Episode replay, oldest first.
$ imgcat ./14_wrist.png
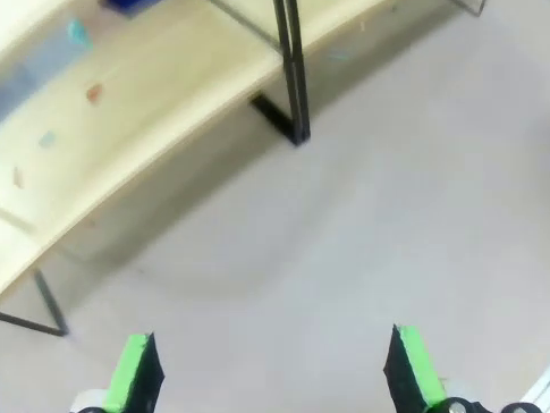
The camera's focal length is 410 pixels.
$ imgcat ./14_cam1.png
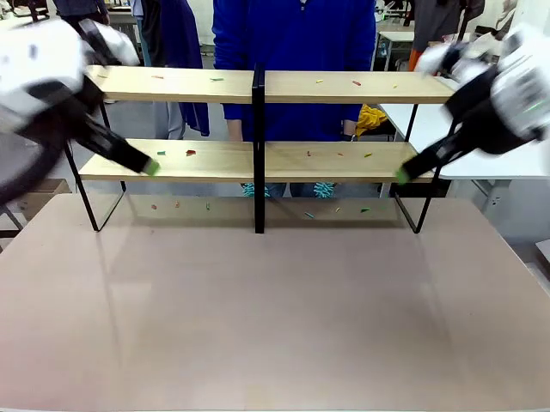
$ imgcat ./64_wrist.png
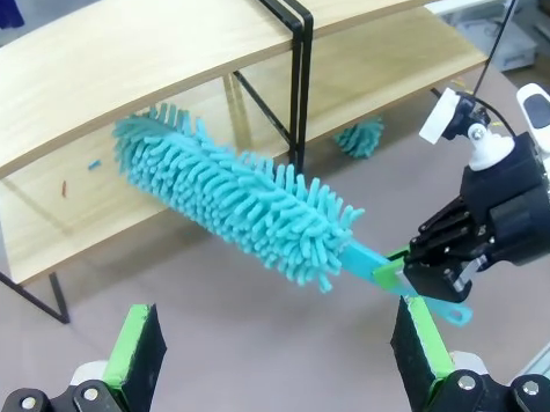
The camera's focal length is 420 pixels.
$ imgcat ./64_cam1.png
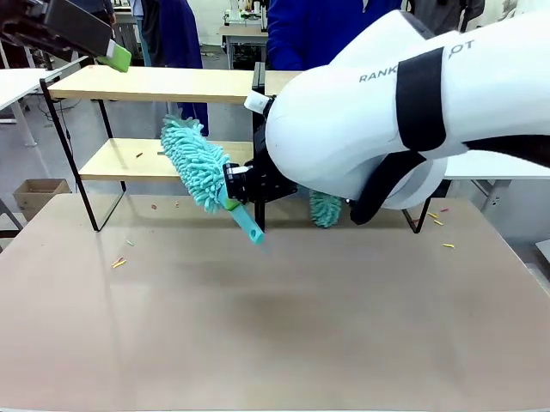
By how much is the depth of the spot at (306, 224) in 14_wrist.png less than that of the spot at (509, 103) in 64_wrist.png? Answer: 0.304 m.
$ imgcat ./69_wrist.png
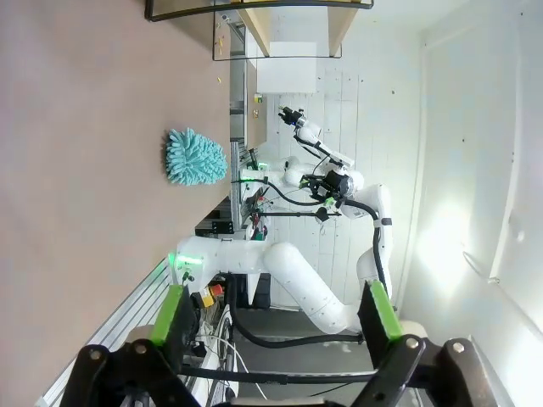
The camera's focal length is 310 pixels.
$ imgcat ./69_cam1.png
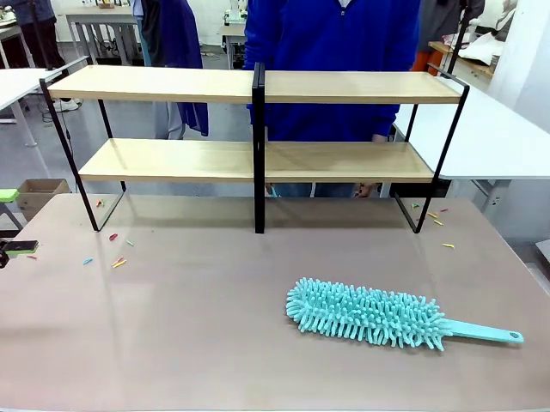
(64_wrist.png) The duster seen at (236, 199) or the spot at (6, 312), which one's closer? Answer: The duster seen at (236, 199).
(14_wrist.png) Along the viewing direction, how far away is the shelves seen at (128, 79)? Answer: Around 0.413 m.
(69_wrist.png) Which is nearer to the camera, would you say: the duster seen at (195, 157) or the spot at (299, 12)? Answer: The duster seen at (195, 157).
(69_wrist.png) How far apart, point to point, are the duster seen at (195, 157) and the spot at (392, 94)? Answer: Around 3.498 m.
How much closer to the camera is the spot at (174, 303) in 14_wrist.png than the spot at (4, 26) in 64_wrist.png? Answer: 1.520 m.
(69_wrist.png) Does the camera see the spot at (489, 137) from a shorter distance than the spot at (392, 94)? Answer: Yes.
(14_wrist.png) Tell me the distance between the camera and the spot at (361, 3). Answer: Around 0.410 m.
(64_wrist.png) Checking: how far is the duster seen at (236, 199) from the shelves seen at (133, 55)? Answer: Around 0.177 m.
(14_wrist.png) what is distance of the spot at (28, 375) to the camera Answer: Around 0.465 m.
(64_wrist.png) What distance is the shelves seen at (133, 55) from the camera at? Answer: Around 0.379 m.
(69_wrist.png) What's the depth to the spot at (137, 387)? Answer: Around 0.086 m.
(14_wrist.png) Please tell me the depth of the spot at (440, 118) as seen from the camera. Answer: Around 0.532 m.
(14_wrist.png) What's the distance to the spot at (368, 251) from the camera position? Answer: Around 0.480 m.
